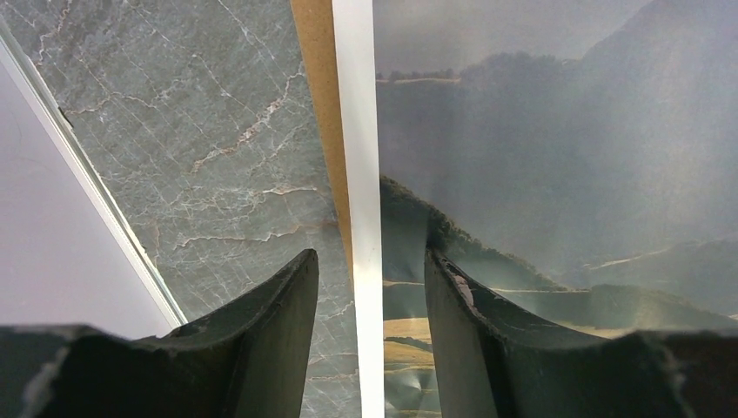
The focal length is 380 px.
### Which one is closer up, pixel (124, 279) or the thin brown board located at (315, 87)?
The thin brown board located at (315, 87)

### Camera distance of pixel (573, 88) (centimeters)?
10.9 cm

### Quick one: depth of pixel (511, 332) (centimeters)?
7.1 cm

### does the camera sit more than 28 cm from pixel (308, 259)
Nope

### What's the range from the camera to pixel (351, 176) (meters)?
0.142 m

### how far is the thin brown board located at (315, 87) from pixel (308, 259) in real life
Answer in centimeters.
5.9 cm

